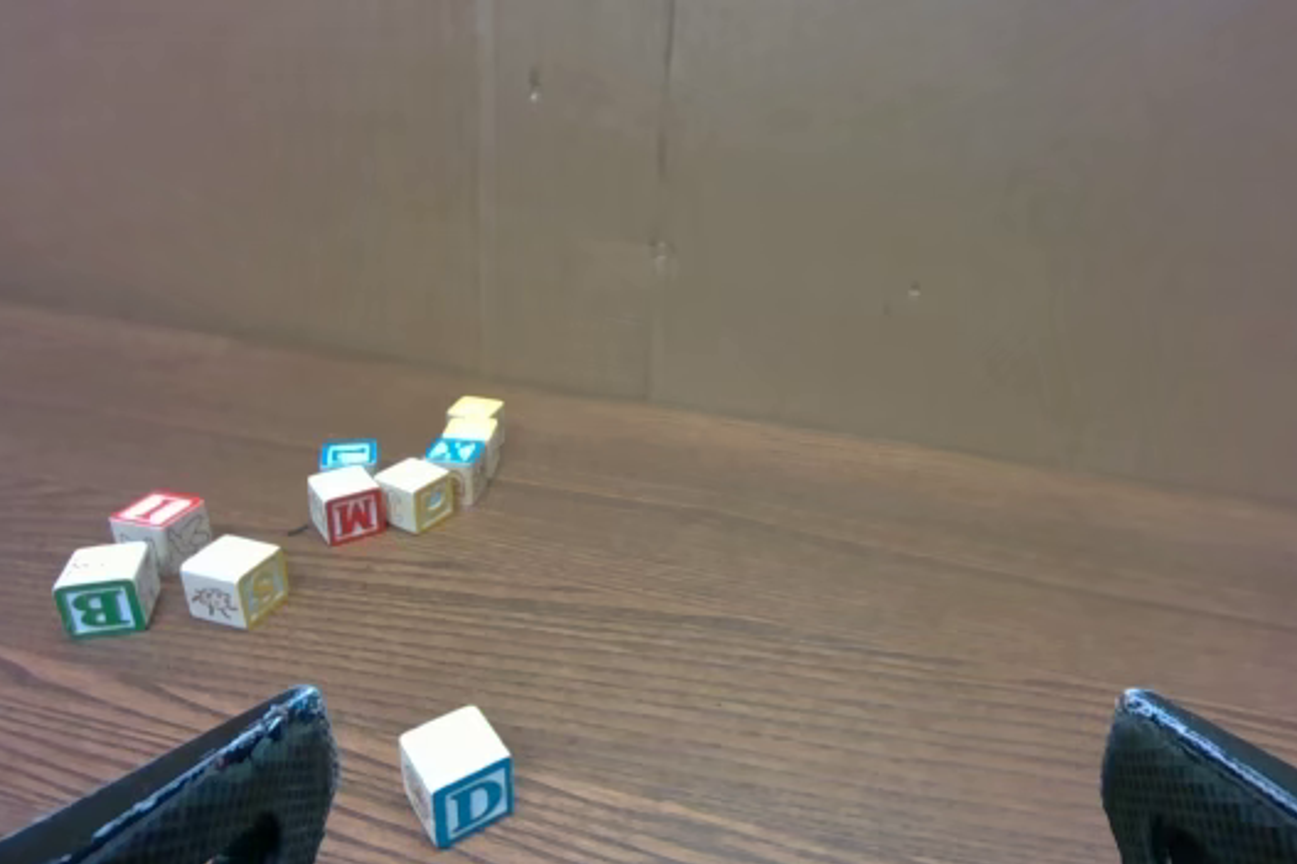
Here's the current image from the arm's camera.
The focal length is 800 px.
Suppose the picture is spun 180°: on which side of the pale block seen at [161, 520] does the small cube seen at [456, 759] land, right or left? left
Say someone nudges the red-and-white block seen at [345, 493] straight away from the middle of the picture. Would it slide left or right? left
Which side of the yellow-faced cube seen at [417, 483], right or left from the camera's view, can a gripper come in from sideways with no risk of bumping the pale block seen at [161, 520]? right
In pixel coordinates where y counts downward from the top row, which of the pale block seen at [161, 520] or the small cube seen at [456, 759] has the smaller y value? the pale block
